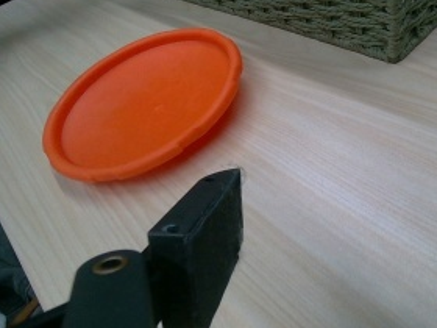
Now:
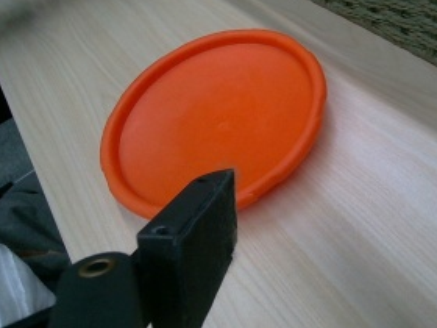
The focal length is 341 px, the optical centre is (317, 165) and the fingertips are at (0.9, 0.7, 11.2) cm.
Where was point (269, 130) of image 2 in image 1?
[196, 103]
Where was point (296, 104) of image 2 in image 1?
[219, 79]
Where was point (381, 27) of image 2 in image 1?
[292, 23]
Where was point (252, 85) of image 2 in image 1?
[181, 72]
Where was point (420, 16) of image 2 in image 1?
[316, 4]
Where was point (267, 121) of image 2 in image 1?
[195, 97]
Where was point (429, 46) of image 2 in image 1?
[327, 28]
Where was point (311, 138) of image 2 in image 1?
[228, 96]
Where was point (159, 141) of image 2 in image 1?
[100, 125]
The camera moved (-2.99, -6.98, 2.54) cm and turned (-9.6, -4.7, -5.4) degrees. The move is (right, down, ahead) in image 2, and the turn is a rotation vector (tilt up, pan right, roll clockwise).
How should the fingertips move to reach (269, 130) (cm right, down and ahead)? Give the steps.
Match in image 1: (196, 103)
Lens distortion: small
Corrected for the turn = (196, 103) rotated by (9.6, 4.7, 5.4) degrees = (231, 34)
Parallax in y = 34 - 130 = -96 px
Pixels from centre = 34 - 165 = -131 px
Depth = (focal length · move down - pixels from centre · move ahead) / parallax = (341 · (-6.98) - (-131) · 2.54) / (-96) = (-2380.18 - (-332.74)) / (-96) = -2047.44 / (-96) = 21.3 cm
Right of the camera = (x - centre x) · depth / focal length = (269 - 317) · 21.3 / 341 = -3.0 cm
Down from the camera = (y - centre y) · depth / focal length = (130 - 165) · 21.3 / 341 = -2.2 cm
From the fingertips = (right, down, depth) - fingertips = (-3.0, -2.2, 21.3) - (0.9, 0.7, 11.2) = (-3.9, -2.9, 10.1) cm
Between the fingers? no
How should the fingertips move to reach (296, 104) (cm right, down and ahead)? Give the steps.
Match in image 1: (219, 79)
Lens distortion: small
Corrected for the turn = (219, 79) rotated by (9.6, 4.7, 5.4) degrees = (255, 9)
Parallax in y = 9 - 104 = -95 px
Pixels from centre = 9 - 165 = -156 px
Depth = (focal length · move down - pixels from centre · move ahead) / parallax = (341 · (-6.98) - (-156) · 2.54) / (-95) = (-2380.18 - (-396.24)) / (-95) = -1983.94 / (-95) = 20.9 cm
Right of the camera = (x - centre x) · depth / focal length = (296 - 317) · 20.9 / 341 = -1.3 cm
Down from the camera = (y - centre y) · depth / focal length = (104 - 165) · 20.9 / 341 = -3.7 cm
From the fingertips = (right, down, depth) - fingertips = (-1.3, -3.7, 20.9) - (0.9, 0.7, 11.2) = (-2.2, -4.4, 9.7) cm
Between the fingers? no
